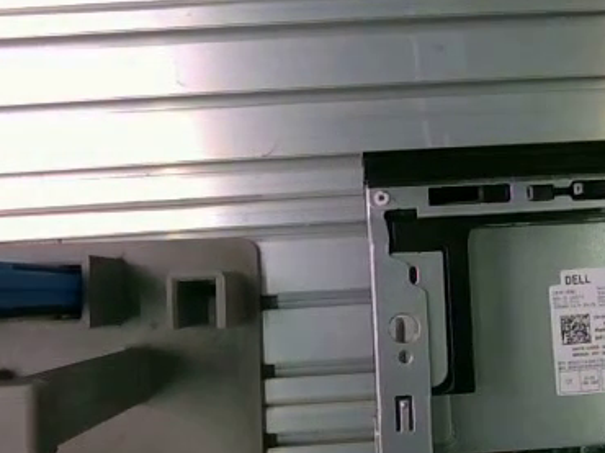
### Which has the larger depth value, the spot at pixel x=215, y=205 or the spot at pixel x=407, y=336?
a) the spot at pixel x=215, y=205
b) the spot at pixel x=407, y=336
a

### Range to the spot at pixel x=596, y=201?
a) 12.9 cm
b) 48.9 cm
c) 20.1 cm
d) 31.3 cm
c

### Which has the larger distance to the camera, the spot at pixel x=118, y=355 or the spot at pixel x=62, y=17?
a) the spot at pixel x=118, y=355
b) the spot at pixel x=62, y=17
b

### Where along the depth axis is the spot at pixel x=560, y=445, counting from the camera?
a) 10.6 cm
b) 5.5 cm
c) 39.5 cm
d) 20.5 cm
d

